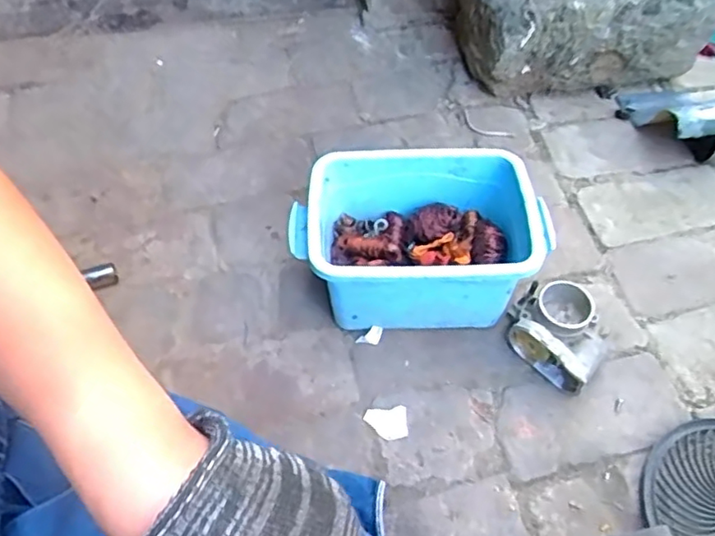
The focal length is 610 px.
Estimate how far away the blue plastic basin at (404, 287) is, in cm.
76.5
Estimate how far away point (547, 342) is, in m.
0.723
